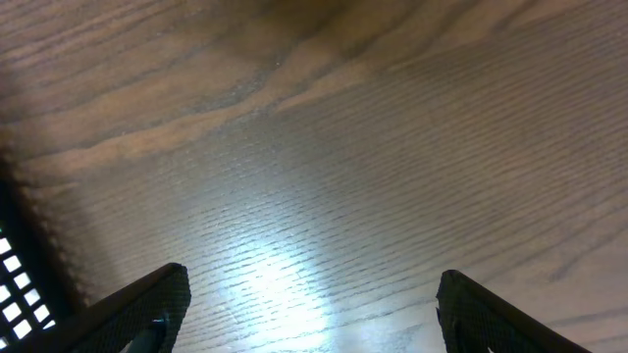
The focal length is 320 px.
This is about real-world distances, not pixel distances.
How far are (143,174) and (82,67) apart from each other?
0.074 metres

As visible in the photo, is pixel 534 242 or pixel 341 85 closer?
pixel 341 85

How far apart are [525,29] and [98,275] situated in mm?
326

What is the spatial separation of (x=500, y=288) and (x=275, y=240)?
0.167 metres

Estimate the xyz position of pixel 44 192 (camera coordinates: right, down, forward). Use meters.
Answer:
(-0.179, 0.012, 0.212)

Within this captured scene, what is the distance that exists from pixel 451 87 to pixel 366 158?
69 millimetres

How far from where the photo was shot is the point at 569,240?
8.75 inches

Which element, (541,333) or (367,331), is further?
(367,331)

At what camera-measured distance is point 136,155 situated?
0.679 ft

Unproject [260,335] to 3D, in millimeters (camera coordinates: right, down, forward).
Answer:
(-38, 120, 236)

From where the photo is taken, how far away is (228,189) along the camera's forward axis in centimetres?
21.2

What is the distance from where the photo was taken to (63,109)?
200mm

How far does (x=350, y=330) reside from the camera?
0.776ft

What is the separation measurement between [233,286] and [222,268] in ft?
0.053

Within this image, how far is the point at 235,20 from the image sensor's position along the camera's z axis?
190mm

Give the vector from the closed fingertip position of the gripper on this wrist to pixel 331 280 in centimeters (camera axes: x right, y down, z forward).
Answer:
(1.5, 4.1, 13.3)

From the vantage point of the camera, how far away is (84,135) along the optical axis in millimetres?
204

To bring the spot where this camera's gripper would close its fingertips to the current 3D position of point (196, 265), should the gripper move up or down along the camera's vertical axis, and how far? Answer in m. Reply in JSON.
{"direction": "down", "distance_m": 0.029}

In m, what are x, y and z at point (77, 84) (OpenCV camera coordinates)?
(-0.147, -0.057, 0.197)

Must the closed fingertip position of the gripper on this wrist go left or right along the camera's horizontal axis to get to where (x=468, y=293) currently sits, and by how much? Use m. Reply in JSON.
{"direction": "right", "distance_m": 0.039}

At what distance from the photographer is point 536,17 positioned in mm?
191

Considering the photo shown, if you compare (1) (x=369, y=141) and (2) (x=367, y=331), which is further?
(2) (x=367, y=331)

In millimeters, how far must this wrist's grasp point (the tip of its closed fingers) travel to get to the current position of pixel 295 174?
122

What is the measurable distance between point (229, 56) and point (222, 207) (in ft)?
0.319

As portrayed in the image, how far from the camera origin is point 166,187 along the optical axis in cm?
21.2
